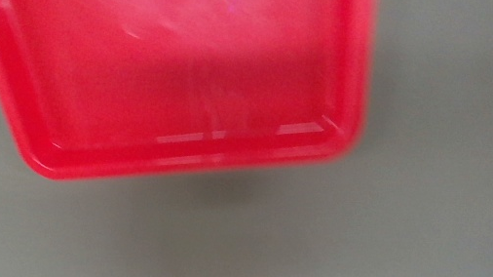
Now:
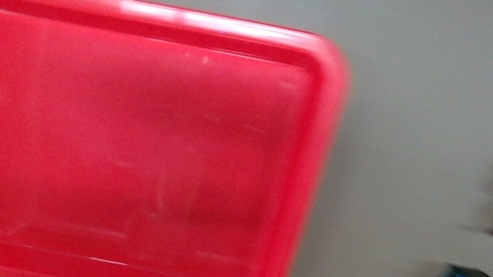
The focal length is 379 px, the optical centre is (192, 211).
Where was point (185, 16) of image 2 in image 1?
out of view
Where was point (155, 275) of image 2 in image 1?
[229, 140]
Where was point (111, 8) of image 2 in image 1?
out of view
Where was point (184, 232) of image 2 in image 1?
[248, 84]
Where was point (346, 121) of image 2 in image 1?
out of view
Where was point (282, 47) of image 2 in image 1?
out of view
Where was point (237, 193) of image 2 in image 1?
[294, 20]
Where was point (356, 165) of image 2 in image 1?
out of view
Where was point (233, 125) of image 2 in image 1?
out of view
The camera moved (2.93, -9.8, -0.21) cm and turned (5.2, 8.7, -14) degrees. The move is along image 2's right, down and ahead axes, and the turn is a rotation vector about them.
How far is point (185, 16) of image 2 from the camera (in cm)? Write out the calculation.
In image 1: out of view, so can't triangulate
Depth by eye: about 27.1 cm
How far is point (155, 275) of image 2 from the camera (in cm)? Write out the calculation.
In image 1: (229, 140)
Lens distortion: small
Without the rotation = (229, 140) rotated by (-5.2, -8.7, 14) degrees = (183, 179)
Disparity in y = 179 - 275 = -96 px
Pixels from centre = 179 - 211 = -32 px
Depth = (focal length * move down - pixels from centre * move ahead) / disparity = (379 * (-9.8) - (-32) * (-0.21)) / (-96) = (-3714.2 - 6.72) / (-96) = -3720.92 / (-96) = 38.8 cm
